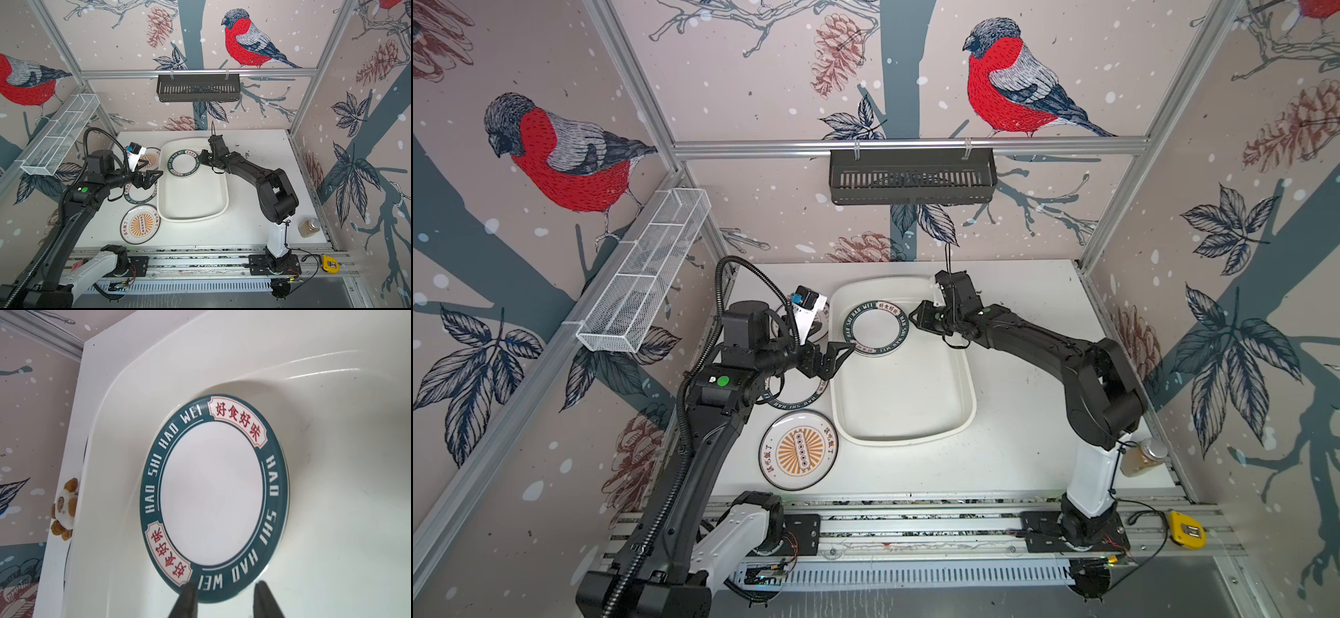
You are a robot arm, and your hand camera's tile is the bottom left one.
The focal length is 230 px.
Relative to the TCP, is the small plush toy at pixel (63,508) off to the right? No
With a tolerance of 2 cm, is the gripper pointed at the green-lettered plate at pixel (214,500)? No
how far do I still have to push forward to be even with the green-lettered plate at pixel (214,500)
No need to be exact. 12 cm
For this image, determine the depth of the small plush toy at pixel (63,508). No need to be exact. 40 cm
